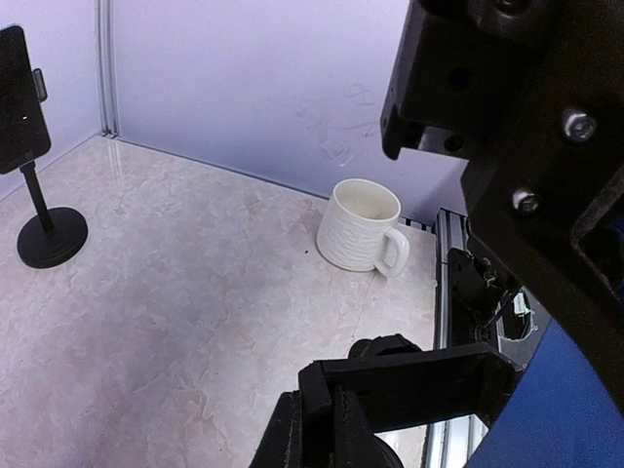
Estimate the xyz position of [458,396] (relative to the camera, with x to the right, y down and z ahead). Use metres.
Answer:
(0.051, 0.056, 0.104)

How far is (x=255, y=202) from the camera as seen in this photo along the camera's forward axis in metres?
0.528

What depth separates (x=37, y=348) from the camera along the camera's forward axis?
27.3 cm

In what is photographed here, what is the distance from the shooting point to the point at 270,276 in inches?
16.54

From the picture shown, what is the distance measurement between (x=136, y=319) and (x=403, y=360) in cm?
32.8

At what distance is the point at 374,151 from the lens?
0.577m

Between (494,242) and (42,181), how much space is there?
2.186 feet

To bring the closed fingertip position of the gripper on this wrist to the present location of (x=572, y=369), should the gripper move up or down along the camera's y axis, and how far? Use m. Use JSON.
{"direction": "up", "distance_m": 0.020}

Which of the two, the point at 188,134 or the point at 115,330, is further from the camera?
the point at 188,134

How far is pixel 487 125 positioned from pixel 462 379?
8.2cm

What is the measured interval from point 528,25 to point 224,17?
1.917 ft

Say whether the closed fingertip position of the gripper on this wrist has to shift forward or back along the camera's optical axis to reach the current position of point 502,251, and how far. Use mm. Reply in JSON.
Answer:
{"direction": "back", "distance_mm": 24}

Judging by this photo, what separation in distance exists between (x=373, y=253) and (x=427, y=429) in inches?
8.74

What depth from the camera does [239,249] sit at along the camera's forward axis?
444 millimetres

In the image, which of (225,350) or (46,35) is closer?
(225,350)

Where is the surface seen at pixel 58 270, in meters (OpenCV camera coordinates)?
(-0.325, 0.046, 0.354)

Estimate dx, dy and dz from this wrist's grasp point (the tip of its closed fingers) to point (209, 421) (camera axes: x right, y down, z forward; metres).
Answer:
(-0.096, 0.119, 0.178)

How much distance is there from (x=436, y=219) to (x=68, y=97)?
76.2 cm

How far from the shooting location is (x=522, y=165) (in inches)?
2.35

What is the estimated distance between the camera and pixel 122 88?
624 mm

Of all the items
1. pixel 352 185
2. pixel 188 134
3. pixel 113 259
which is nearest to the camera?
pixel 113 259

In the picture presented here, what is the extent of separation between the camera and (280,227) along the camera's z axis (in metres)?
0.491

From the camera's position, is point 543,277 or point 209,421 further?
point 209,421

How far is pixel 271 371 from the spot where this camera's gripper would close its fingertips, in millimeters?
248

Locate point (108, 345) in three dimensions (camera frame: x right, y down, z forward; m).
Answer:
(-0.213, 0.116, 0.303)

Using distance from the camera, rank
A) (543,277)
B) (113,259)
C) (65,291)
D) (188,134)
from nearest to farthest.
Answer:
1. (543,277)
2. (65,291)
3. (113,259)
4. (188,134)

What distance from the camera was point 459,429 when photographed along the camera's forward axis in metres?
0.296
